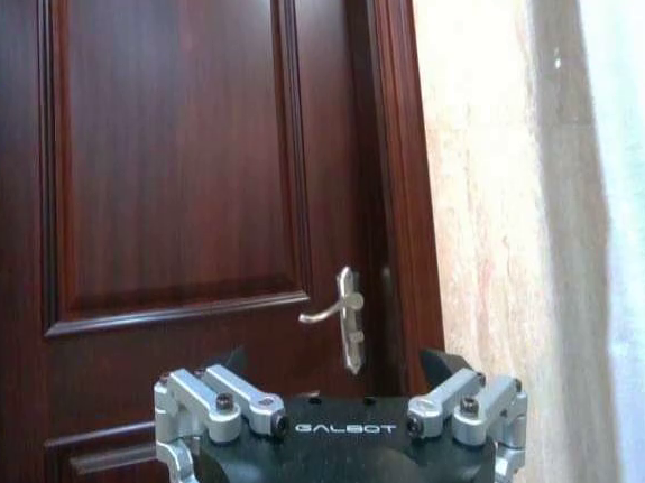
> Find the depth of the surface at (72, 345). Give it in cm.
Approximately 58 centimetres.
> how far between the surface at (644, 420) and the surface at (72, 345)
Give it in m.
They're about 0.99 metres apart.
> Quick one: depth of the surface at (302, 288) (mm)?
Somewhere near 663 millimetres.
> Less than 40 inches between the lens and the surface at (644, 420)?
yes
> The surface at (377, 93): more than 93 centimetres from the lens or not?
no
